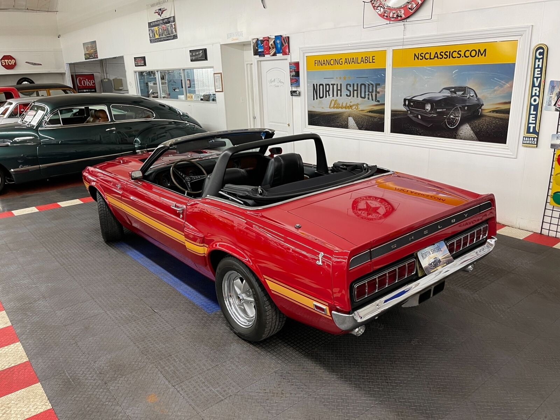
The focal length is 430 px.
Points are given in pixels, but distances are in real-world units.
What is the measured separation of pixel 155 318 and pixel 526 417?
2649 mm

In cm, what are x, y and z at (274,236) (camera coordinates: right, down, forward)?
(-3, 16, 262)

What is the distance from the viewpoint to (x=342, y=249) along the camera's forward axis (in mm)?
2338

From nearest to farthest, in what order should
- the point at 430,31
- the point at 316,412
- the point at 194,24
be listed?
the point at 316,412 < the point at 430,31 < the point at 194,24

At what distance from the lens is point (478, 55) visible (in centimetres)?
513

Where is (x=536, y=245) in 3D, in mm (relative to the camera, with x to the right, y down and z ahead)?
(2797, 384, 4680)

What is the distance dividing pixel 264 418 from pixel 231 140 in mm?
2507

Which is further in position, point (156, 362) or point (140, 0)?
point (140, 0)

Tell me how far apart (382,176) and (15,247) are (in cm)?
438

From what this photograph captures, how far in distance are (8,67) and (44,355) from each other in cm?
1870

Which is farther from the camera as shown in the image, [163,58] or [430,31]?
[163,58]

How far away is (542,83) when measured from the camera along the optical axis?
15.2 ft

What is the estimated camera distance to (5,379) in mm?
2842

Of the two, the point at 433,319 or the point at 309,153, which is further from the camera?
the point at 309,153

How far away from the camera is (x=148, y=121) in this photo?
28.5 feet

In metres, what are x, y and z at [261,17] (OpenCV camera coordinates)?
(-0.36, -3.69, 8.21)

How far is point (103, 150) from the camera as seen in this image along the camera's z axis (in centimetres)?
818

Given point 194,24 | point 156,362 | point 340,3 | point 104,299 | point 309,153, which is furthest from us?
point 194,24

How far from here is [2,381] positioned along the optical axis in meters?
2.83

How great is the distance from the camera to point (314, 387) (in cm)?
266

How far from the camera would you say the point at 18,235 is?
554cm

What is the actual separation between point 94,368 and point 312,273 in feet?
5.52

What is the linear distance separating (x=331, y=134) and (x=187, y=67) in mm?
5152
